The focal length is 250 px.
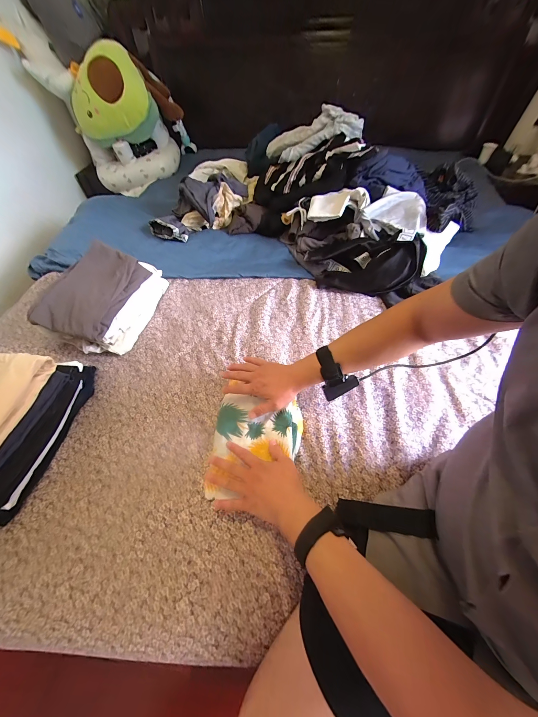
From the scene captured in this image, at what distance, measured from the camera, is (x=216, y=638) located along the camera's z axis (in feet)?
1.192

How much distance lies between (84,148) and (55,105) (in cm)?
16.7

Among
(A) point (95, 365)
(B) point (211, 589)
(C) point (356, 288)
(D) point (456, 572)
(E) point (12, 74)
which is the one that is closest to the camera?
(D) point (456, 572)

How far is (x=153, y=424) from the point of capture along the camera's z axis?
0.518 metres

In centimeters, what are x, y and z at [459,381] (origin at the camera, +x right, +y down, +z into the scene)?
(43.3, 5.2, 56.1)

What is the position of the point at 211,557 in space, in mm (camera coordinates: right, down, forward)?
(-93, 322, 400)

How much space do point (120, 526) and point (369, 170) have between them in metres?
1.048

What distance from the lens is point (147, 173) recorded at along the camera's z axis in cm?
125.8

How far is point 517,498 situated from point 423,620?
138 mm

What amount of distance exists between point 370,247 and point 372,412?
483 millimetres

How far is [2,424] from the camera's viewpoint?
40.6cm

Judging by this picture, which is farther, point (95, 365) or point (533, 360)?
point (95, 365)

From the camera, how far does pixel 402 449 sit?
1.581ft

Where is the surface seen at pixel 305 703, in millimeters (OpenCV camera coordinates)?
(42, 393, 282)

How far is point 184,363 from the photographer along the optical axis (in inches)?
23.85

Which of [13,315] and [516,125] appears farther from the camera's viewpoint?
[516,125]

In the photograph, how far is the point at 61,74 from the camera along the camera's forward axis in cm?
106.3

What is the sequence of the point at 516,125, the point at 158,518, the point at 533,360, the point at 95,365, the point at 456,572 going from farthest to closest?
1. the point at 516,125
2. the point at 95,365
3. the point at 158,518
4. the point at 456,572
5. the point at 533,360

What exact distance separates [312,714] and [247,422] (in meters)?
0.358

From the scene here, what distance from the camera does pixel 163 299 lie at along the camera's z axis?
2.435 feet

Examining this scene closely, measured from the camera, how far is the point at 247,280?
78.0 cm

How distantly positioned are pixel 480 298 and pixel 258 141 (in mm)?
1198

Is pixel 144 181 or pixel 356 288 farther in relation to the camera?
pixel 144 181
